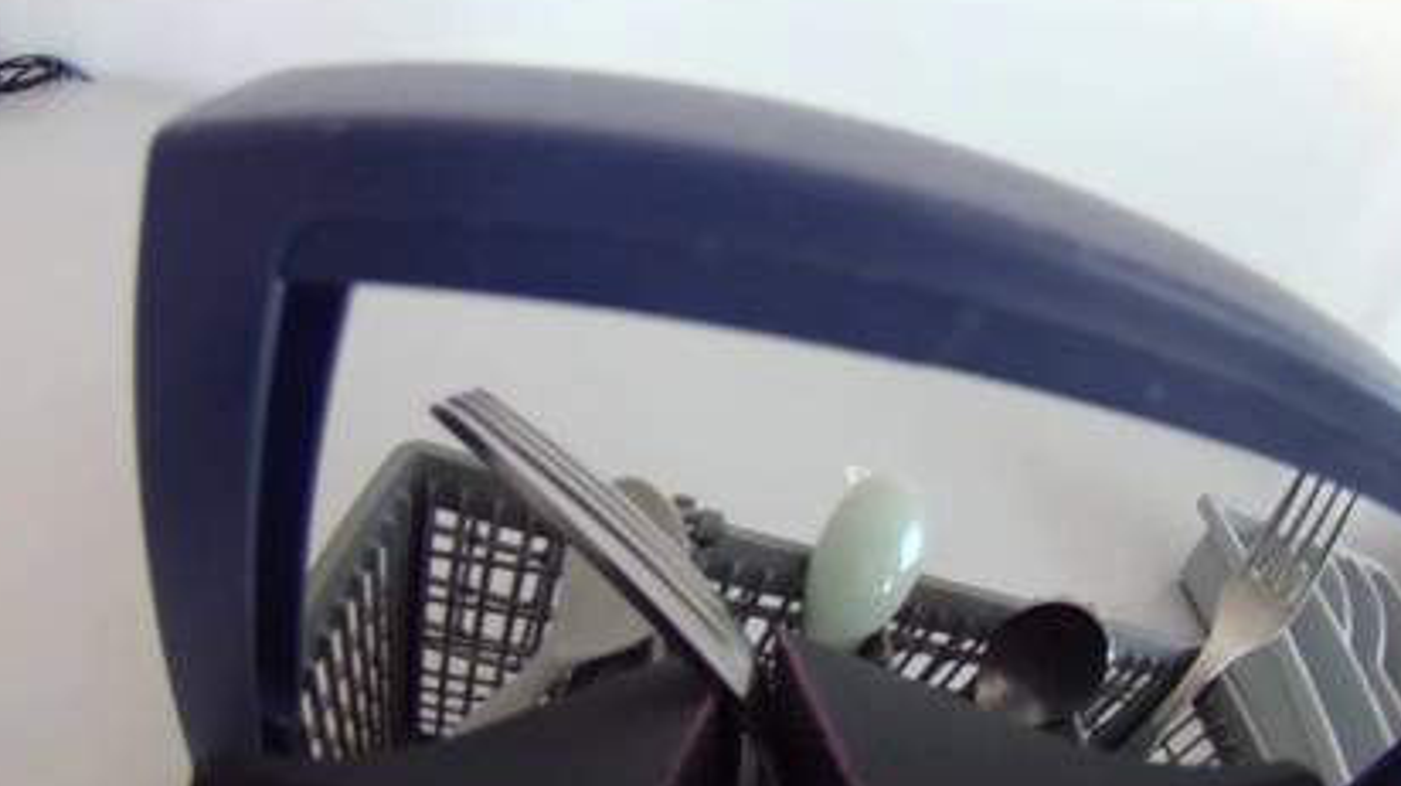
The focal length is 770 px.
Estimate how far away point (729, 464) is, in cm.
37.9
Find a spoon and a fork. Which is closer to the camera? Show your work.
Spoon: pixel (868, 556), depth ≈ 15.4 cm
Fork: pixel (1276, 573), depth ≈ 18.6 cm
Depths: 15.4 < 18.6
Answer: spoon
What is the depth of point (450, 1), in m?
0.489
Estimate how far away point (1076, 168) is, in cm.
58.4
